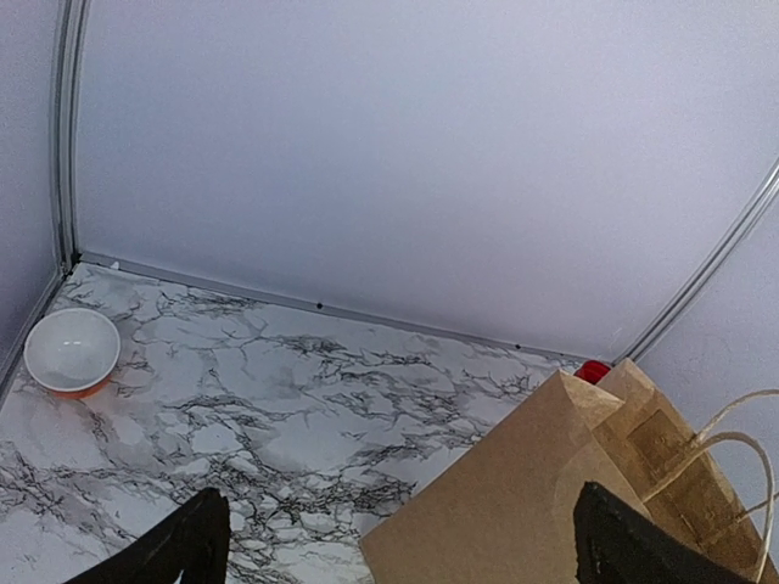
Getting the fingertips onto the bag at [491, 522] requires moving 6cm to the right, 16cm down and 10cm forward.
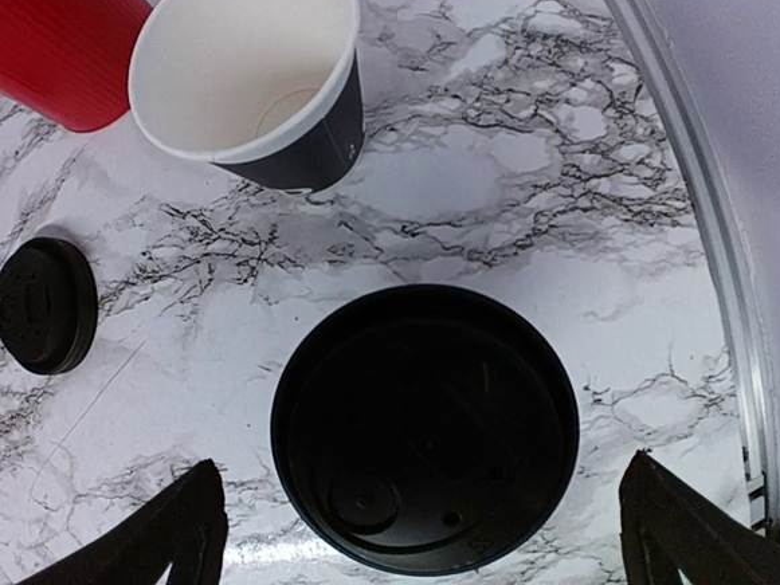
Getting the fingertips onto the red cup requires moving 18cm to the left, 13cm up and 15cm forward.
